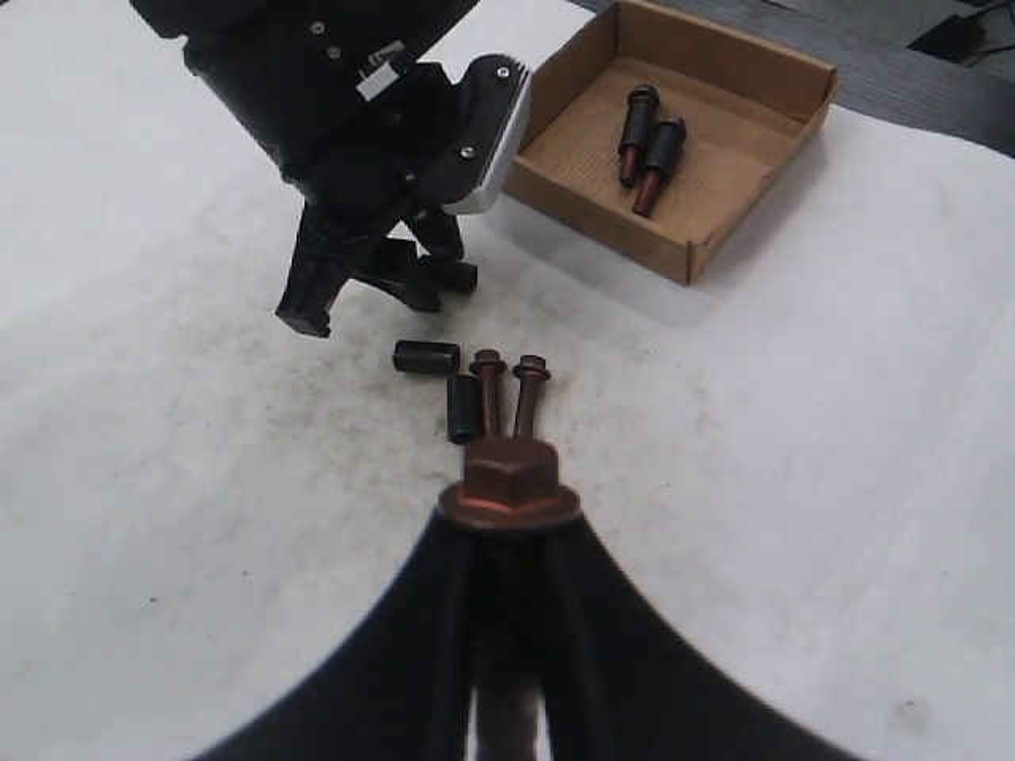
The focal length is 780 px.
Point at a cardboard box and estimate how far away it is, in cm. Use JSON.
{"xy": [752, 99], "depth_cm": 50.1}
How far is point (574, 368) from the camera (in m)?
0.426
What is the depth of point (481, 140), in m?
0.326
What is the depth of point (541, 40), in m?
0.567
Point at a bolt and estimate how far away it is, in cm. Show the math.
Location: (487, 365)
Edges: (483, 418), (490, 349)
Apparent size = sqrt((490 - 483)^2 + (418 - 349)^2) = 69 px
Actual size ≈ 3.9 cm
Distance = focal length * actual size / apparent size = 780 * 3.9 / 69 = 44.1 cm
